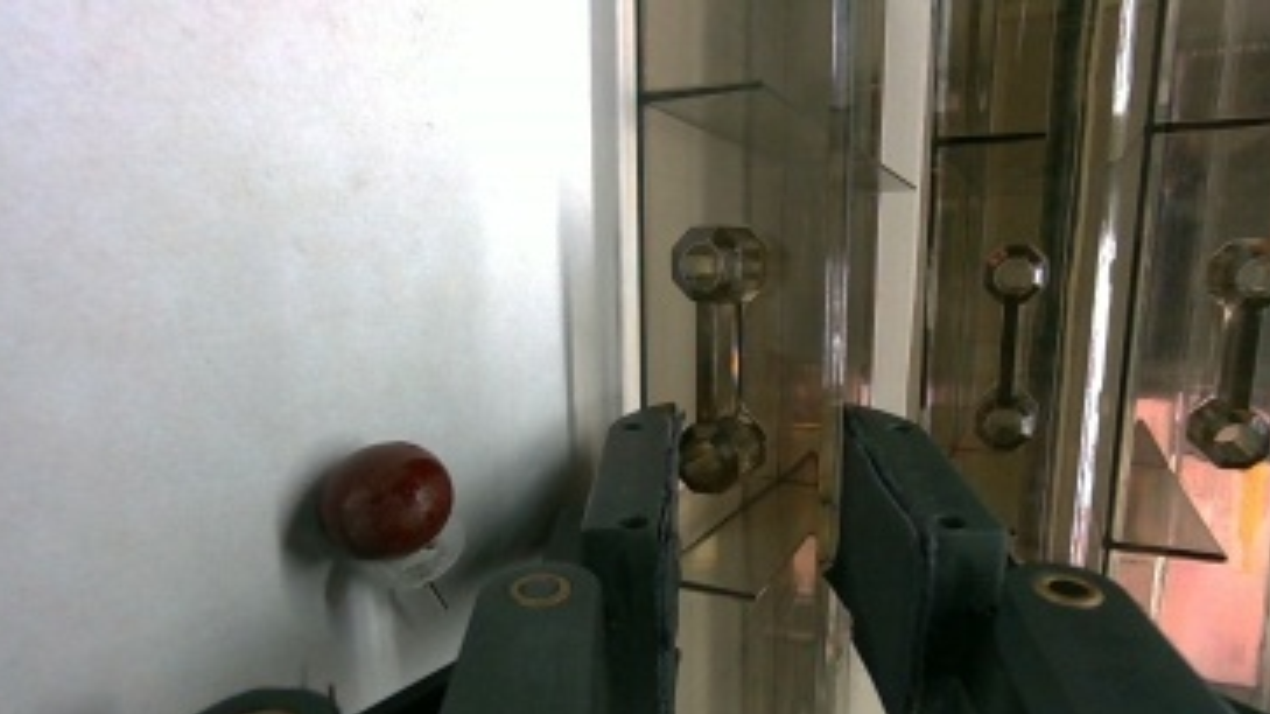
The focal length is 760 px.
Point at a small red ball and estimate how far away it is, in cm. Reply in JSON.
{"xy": [386, 498], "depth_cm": 6.4}
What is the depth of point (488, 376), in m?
0.09
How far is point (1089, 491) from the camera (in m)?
0.14
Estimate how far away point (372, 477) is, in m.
0.06
